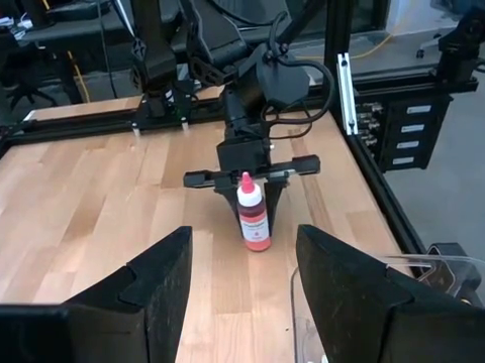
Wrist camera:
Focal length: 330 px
Follow the gripper's pointing line: does it get within 0.05 meters of the red bottle?
nope
Along the tool's pointing axis, how far past the tip is the red bottle?
0.262 meters
